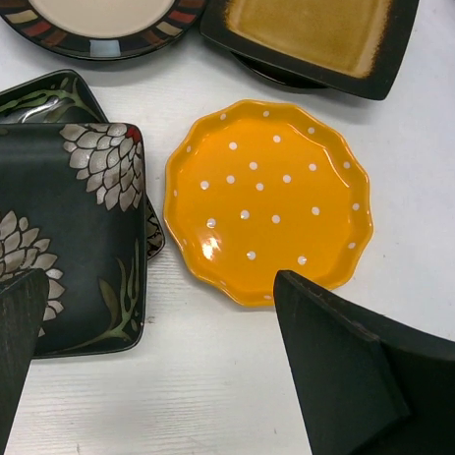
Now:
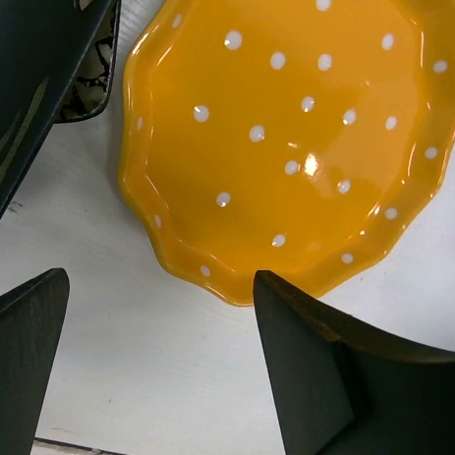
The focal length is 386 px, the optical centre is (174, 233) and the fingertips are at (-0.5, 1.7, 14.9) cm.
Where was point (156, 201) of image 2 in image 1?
[216, 274]
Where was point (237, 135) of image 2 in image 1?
[235, 221]
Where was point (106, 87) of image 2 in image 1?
[161, 233]
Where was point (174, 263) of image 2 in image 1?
[245, 300]
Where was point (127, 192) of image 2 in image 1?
[199, 277]
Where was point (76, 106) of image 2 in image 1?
[153, 248]
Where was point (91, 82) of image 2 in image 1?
[154, 235]
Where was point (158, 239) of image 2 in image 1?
[229, 292]
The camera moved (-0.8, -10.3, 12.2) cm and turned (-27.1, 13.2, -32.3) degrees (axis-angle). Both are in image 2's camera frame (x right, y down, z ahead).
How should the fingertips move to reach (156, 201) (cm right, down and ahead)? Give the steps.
Same point in image 1: (216, 274)
Lens distortion: small
With the camera's turn undone = (216, 274) rotated by (27.1, -13.2, 32.3) degrees = (153, 85)
Disparity in y = 85 − 201 = -116 px
Pixels from centre = 85 − 233 = -148 px
Depth = (focal length × move down − pixels from centre × move ahead) ÷ disparity = (386 × (-10.3) − (-148) × 12.2) ÷ (-116) = (-3975.8 − (-1805.6)) ÷ (-116) = -2170.2 ÷ (-116) = 18.7 cm
Right of the camera = (x − centre x) × depth ÷ focal length = (156 − 174) × 18.7 ÷ 386 = -0.9 cm
Down from the camera = (y − centre y) × depth ÷ focal length = (201 − 233) × 18.7 ÷ 386 = -1.6 cm
From the fingertips = (right, down, depth) − fingertips = (-0.9, -1.6, 18.7) − (-0.5, 1.7, 14.9) = (-0.4, -3.3, 3.8) cm
If I closed now, would that point be between the fingertips? no
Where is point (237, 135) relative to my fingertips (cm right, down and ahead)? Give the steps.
Same point in image 1: (235, 221)
Lens distortion: small
With the camera's turn undone = (235, 221) rotated by (27.1, -13.2, 32.3) degrees = (202, 46)
Disparity in y = 46 − 135 = -89 px
Pixels from centre = 46 − 233 = -187 px
Depth = (focal length × move down − pixels from centre × move ahead) ÷ disparity = (386 × (-10.3) − (-187) × 12.2) ÷ (-89) = (-3975.8 − (-2281.4)) ÷ (-89) = -1694.4 ÷ (-89) = 19.0 cm
Right of the camera = (x − centre x) × depth ÷ focal length = (237 − 174) × 19.0 ÷ 386 = 3.1 cm
Down from the camera = (y − centre y) × depth ÷ focal length = (135 − 233) × 19.0 ÷ 386 = -4.8 cm
From the fingertips = (right, down, depth) − fingertips = (3.1, -4.8, 19.0) − (-0.5, 1.7, 14.9) = (3.6, -6.5, 4.1) cm
If I closed now, would that point be between the fingertips? no
